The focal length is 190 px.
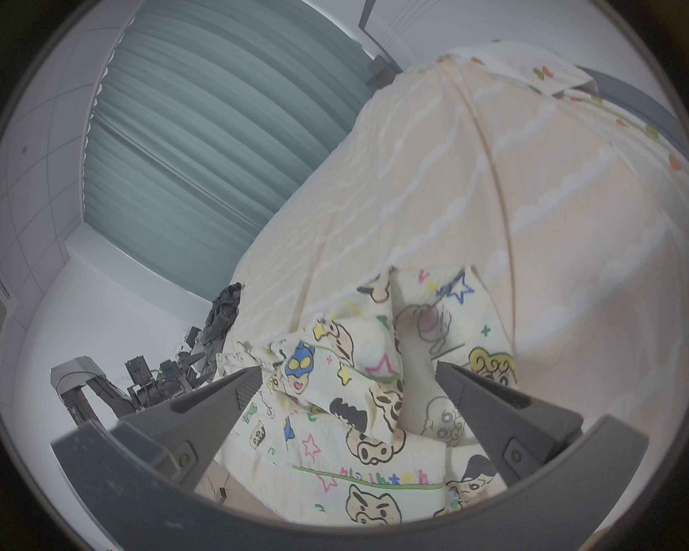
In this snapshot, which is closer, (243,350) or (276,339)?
(276,339)

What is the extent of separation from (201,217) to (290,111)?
1266 millimetres

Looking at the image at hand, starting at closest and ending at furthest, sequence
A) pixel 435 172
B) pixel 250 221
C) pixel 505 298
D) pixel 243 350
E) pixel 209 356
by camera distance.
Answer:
pixel 505 298 < pixel 435 172 < pixel 243 350 < pixel 209 356 < pixel 250 221

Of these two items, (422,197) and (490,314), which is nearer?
(490,314)

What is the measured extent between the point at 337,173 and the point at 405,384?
644mm

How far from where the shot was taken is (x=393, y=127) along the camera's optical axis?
256mm

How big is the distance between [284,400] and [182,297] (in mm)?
2924

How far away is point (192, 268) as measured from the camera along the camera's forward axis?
1923 mm

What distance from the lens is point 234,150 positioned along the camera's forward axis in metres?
1.184

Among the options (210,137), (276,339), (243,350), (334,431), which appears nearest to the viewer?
(334,431)

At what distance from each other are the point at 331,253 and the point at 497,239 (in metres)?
0.264

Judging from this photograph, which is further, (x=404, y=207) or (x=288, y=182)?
(x=288, y=182)

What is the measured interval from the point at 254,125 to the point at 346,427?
171.9cm

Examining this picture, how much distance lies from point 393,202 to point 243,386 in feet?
0.844

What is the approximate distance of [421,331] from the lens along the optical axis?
0.149 metres

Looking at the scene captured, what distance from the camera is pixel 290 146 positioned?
49.01 inches

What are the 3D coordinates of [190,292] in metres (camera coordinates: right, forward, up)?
(-2.231, 2.218, -0.246)

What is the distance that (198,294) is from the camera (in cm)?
227.5

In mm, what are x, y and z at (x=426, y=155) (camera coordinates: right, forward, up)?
(103, 198, 152)

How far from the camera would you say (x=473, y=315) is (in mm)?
116

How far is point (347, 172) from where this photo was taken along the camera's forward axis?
1.598 feet

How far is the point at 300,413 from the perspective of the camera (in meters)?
0.168

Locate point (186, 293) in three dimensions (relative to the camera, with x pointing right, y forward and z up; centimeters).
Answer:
(-226.6, 216.9, -25.4)
